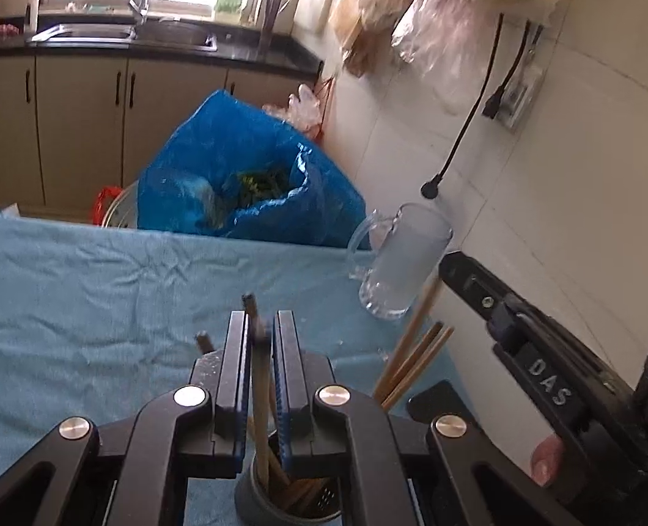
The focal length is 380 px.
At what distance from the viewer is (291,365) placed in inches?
3.70

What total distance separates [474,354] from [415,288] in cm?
21.6

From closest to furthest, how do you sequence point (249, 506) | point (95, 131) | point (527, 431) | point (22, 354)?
1. point (249, 506)
2. point (22, 354)
3. point (527, 431)
4. point (95, 131)

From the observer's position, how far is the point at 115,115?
1162mm

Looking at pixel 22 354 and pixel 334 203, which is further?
pixel 334 203

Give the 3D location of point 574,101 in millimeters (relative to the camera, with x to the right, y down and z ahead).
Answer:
(378, -216, 421)

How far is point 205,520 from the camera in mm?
264

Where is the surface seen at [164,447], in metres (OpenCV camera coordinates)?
(-0.030, 0.038, 0.063)

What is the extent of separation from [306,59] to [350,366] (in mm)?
1344

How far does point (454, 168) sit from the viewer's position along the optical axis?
680 millimetres

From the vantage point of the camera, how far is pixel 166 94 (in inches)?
46.36

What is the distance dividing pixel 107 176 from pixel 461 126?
1327 millimetres

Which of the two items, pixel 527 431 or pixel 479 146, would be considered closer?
pixel 527 431

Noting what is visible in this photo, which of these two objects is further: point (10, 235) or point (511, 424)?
point (511, 424)

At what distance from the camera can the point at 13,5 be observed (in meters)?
0.998

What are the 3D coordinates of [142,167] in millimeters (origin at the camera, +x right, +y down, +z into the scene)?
(-723, -379, 1341)

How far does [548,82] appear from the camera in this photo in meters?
0.459

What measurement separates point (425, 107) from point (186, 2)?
1.456 metres

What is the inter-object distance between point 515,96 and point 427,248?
314mm

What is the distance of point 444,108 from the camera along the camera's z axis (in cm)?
60.3

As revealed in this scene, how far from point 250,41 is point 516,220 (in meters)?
1.467

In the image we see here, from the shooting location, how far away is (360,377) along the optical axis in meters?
0.447

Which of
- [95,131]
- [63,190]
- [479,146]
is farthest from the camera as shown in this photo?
[63,190]
